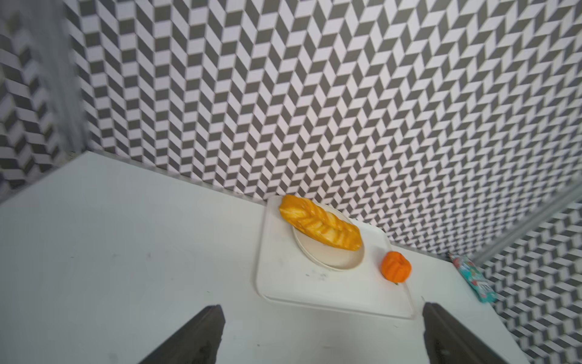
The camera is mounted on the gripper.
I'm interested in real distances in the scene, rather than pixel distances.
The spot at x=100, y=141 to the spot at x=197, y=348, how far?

approx 0.533 metres

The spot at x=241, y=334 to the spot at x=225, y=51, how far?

approx 0.430 metres

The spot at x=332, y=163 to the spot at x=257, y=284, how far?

approx 0.299 metres

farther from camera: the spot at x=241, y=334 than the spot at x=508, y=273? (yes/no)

No

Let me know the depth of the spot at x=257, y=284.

It's 0.347 metres away.

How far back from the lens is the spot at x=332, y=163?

0.498 metres from the camera.

